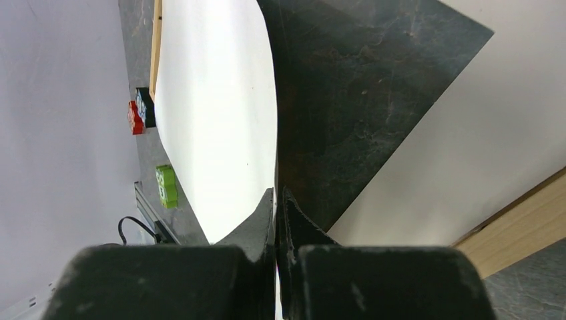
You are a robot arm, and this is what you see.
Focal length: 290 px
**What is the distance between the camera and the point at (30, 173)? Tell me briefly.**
Somewhere near 64.1 centimeters.

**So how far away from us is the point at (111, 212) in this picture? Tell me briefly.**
Approximately 77.0 centimeters.

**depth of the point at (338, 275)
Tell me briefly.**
About 3.1 centimeters.

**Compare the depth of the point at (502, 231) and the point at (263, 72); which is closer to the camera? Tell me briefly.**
The point at (502, 231) is closest.

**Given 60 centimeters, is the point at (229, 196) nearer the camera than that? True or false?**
true

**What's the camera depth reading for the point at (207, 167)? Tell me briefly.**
32.5 centimeters, roughly.

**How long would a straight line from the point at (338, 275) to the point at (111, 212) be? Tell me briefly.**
approx 88.1 centimeters

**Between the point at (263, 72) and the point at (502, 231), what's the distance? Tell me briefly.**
Best guess: 17.2 centimeters.

